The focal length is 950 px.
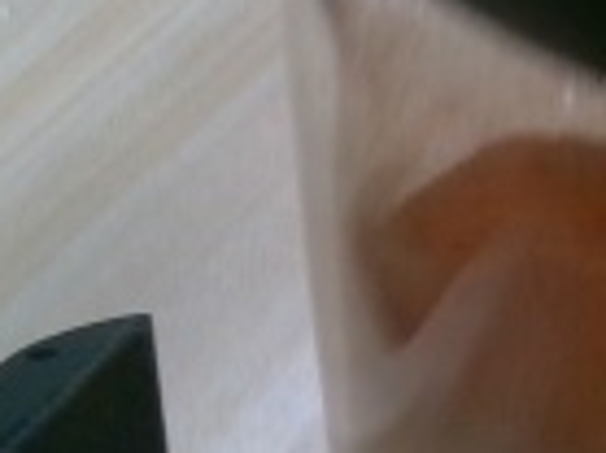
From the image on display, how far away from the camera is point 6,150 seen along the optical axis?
16.4cm

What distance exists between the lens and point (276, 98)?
0.170 m

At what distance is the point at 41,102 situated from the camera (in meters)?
0.171

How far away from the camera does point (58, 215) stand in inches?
6.01

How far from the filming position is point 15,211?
156 mm

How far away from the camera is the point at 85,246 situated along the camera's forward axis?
146 mm

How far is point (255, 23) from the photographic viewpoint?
7.22 inches
